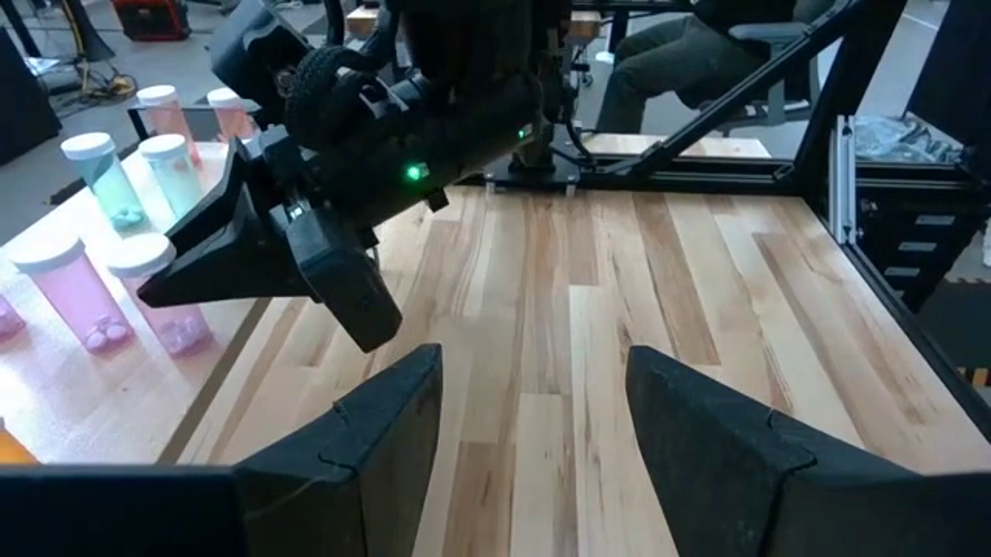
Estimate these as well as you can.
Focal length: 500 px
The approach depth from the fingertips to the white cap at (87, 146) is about 24 centimeters.
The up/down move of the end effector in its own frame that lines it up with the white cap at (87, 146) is 3 centimeters up.
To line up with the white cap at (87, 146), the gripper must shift left.
